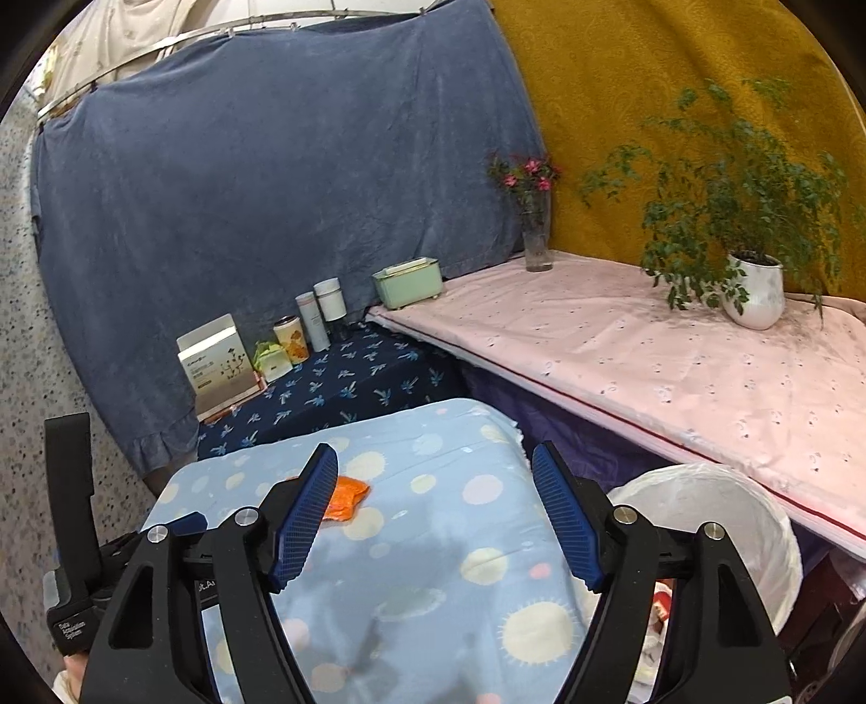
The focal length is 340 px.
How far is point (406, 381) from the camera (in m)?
0.862
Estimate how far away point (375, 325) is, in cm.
113.3
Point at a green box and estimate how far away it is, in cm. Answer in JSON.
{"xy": [409, 282], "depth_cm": 96.5}
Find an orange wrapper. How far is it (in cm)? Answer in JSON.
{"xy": [349, 496], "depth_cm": 38.5}
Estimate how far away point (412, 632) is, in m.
0.231
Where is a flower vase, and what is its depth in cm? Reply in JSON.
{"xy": [536, 233], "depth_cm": 105.6}
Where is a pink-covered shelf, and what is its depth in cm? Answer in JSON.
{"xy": [677, 358], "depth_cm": 44.8}
